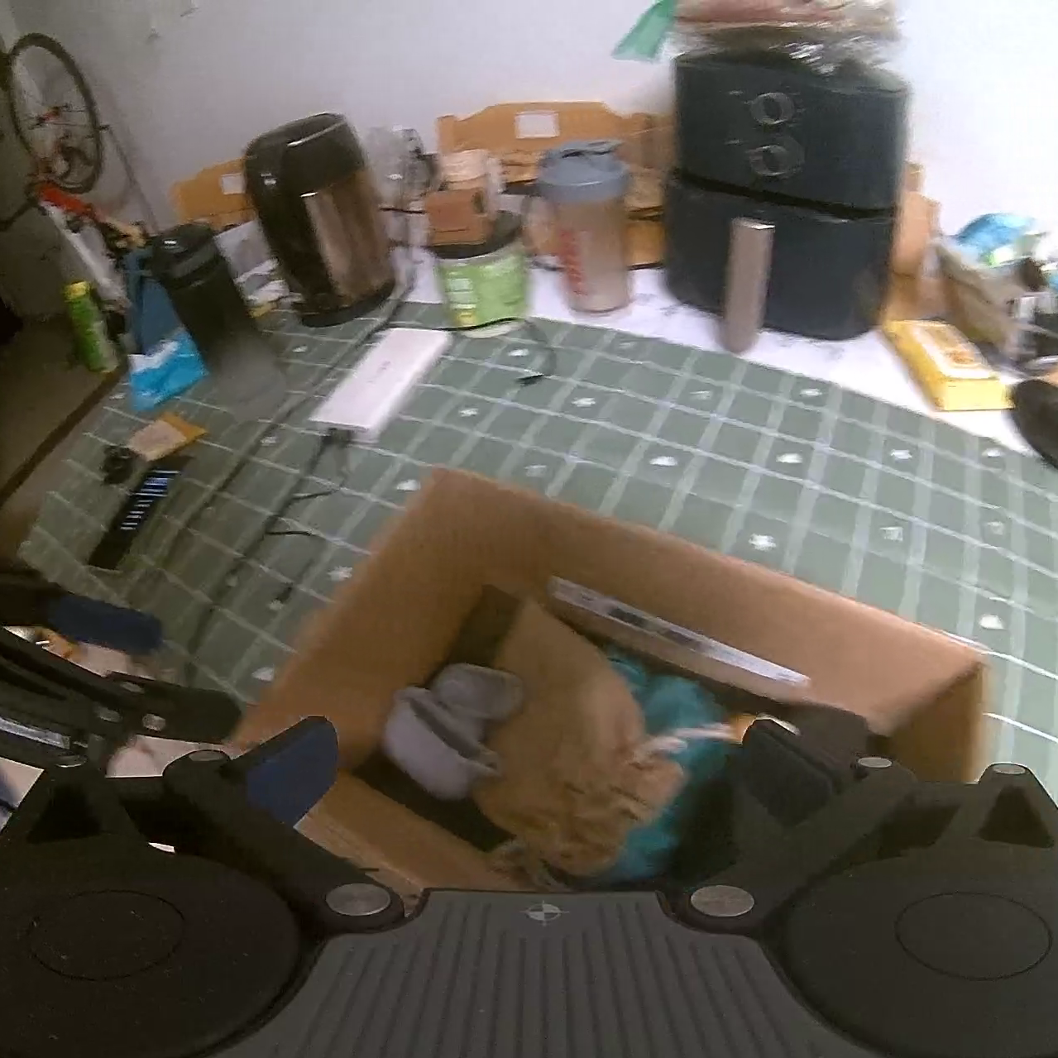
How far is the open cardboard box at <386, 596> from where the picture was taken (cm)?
That's 27.6 centimeters.
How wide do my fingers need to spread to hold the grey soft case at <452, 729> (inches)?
Maybe 1.9 inches.
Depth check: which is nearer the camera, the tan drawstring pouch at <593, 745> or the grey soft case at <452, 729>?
The tan drawstring pouch is in front.
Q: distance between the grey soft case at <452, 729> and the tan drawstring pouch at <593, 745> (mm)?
Roughly 75 millimeters.
